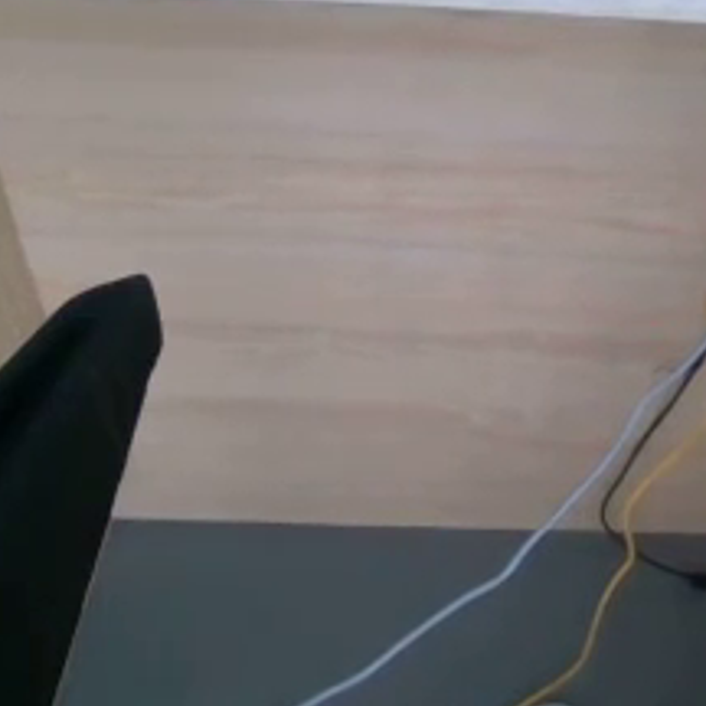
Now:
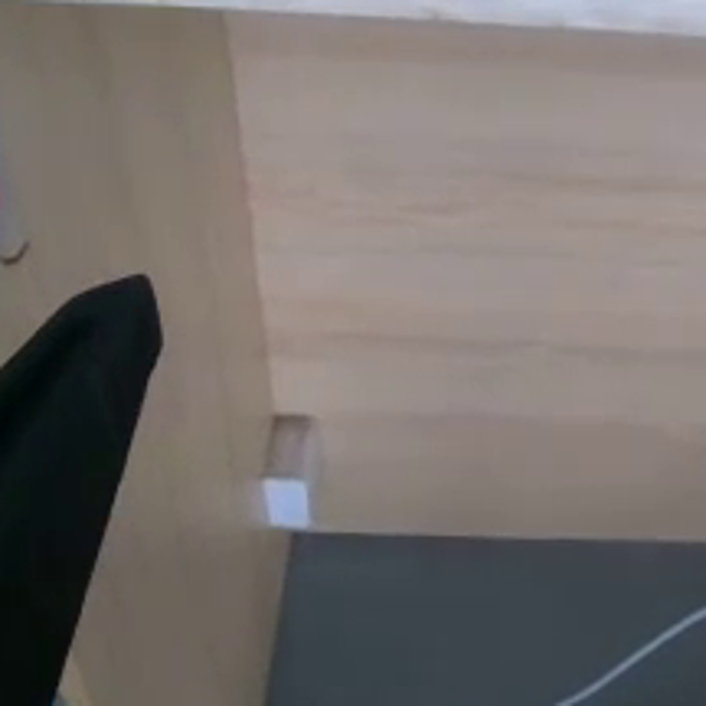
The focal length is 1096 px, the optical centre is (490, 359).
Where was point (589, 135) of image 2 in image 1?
[318, 117]
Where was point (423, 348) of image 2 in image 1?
[201, 331]
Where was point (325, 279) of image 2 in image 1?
[89, 262]
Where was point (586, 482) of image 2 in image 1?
[393, 467]
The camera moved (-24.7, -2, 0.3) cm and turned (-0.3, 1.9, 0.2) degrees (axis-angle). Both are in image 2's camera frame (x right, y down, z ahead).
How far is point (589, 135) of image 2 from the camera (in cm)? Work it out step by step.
In image 1: (318, 117)
Lens distortion: small
Corrected for the turn = (318, 117) rotated by (0.3, -1.9, -0.2) degrees = (279, 110)
Disparity in x = 279 - 589 = -310 px
Pixels from centre = 279 - 490 = -211 px
Depth = (focal length * move right - pixels from centre * move ahead) / disparity = (1096 * (-24.7) - (-211) * 0.3) / (-310) = (-27071.2 - (-63.3)) / (-310) = -27007.9 / (-310) = 87.1 cm
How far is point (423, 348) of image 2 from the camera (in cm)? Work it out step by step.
In image 1: (201, 331)
Lens distortion: small
Corrected for the turn = (201, 331) rotated by (0.3, -1.9, -0.2) degrees = (162, 326)
Disparity in x = 162 - 423 = -261 px
Pixels from centre = 162 - 490 = -328 px
Depth = (focal length * move right - pixels from centre * move ahead) / disparity = (1096 * (-24.7) - (-328) * 0.3) / (-261) = (-27071.2 - (-98.4)) / (-261) = -26972.8 / (-261) = 103.3 cm
